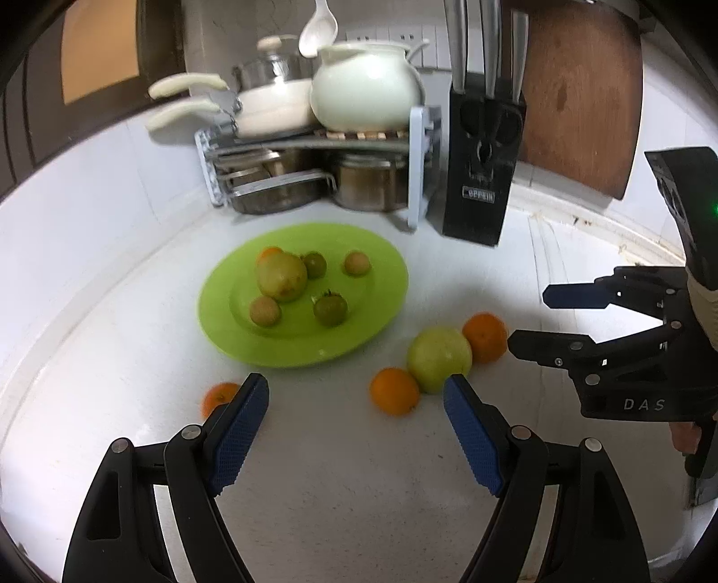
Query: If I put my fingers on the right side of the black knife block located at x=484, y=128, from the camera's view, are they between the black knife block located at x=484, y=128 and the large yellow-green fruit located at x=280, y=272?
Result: no
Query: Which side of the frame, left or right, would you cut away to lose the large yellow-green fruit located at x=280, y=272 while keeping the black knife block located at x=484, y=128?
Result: left
